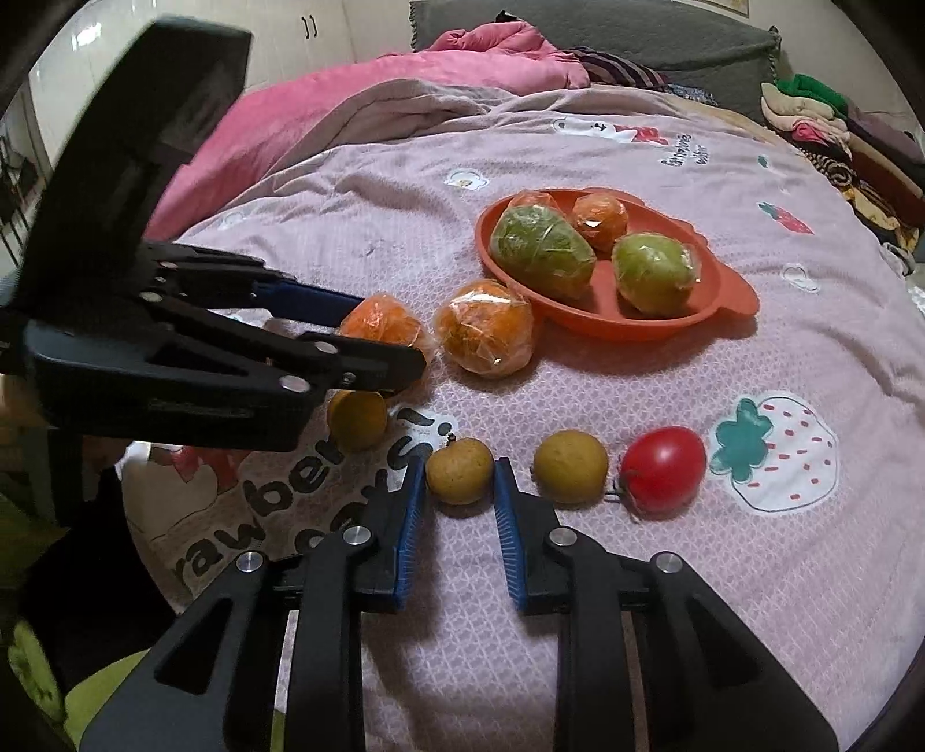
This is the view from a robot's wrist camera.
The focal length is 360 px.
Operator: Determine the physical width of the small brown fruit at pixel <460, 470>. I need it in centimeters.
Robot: It's about 2.2 cm across.
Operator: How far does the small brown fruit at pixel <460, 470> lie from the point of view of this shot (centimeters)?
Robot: 11.2 cm, roughly.
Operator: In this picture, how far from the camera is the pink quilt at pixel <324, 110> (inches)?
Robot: The pink quilt at pixel <324, 110> sits about 13.2 in away.
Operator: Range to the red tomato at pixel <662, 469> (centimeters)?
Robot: The red tomato at pixel <662, 469> sits about 10.0 cm away.
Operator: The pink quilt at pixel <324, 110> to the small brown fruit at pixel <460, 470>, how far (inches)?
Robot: It's about 18.6 in.
